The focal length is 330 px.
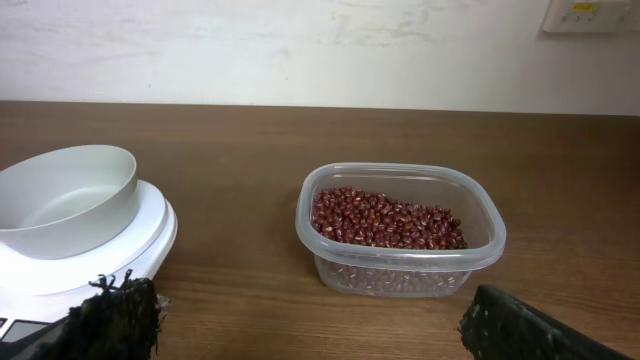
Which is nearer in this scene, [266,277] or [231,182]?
[266,277]

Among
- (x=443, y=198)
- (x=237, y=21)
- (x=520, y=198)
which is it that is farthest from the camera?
(x=237, y=21)

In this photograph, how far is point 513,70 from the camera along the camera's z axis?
1.848 ft

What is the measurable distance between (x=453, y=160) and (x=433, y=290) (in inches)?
10.03

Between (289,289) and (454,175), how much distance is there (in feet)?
0.60

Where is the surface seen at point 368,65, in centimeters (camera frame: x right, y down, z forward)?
(9.0, -20.1, 57.1)

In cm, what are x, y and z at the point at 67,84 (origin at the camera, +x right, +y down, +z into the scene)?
(-48.0, -18.3, 61.8)

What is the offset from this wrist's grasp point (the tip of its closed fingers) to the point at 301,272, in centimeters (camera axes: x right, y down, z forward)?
(-1.4, 5.2, 20.7)

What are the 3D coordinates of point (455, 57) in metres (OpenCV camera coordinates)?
(0.238, -0.210, 0.556)

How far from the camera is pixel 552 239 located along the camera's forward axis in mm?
338

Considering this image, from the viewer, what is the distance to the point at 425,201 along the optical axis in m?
0.32

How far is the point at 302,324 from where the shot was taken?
0.26 meters

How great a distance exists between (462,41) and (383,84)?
0.14 metres

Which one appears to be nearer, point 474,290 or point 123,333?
point 123,333

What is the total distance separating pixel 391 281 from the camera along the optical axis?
255 millimetres

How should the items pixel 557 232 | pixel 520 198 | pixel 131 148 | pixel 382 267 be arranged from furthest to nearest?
pixel 131 148 > pixel 520 198 > pixel 557 232 > pixel 382 267

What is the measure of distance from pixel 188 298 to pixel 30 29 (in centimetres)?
60.5

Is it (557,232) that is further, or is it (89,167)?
(557,232)

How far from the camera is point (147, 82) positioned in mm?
607

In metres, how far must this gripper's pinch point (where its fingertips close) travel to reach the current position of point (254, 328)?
0.19

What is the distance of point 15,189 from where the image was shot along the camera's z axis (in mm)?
287

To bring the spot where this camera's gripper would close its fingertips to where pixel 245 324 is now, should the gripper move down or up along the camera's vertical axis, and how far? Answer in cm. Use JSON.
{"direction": "down", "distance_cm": 8.2}

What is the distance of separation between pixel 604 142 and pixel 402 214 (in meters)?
0.45

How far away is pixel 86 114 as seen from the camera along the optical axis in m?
0.59

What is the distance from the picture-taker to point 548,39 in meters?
0.53

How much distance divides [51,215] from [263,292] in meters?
0.21

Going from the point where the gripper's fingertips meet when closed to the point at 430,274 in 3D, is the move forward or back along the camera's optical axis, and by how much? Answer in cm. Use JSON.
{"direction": "forward", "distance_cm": 15.2}
